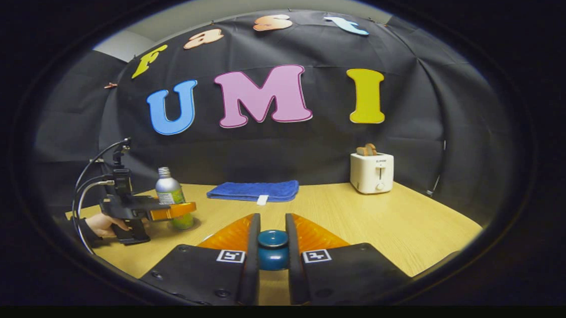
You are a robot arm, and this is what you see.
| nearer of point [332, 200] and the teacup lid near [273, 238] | the teacup lid near [273, 238] |
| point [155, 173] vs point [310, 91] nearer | point [310, 91] |
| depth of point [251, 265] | 60 millimetres |
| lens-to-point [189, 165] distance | 634 millimetres |
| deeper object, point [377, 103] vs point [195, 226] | point [377, 103] |
